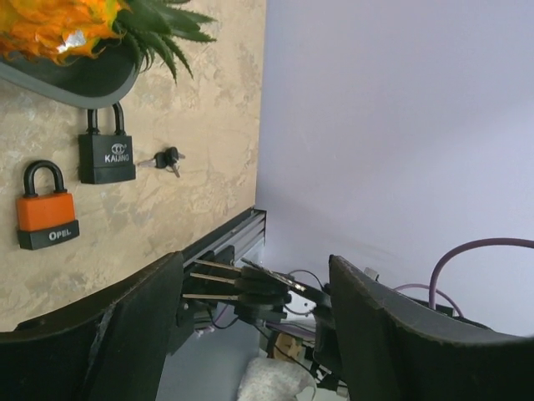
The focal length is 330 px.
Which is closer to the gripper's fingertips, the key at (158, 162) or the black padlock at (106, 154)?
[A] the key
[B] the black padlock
B
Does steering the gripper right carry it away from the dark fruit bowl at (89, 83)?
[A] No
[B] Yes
B
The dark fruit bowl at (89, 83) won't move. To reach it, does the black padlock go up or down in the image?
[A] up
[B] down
A
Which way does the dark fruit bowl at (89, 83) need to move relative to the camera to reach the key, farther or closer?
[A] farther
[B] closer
A
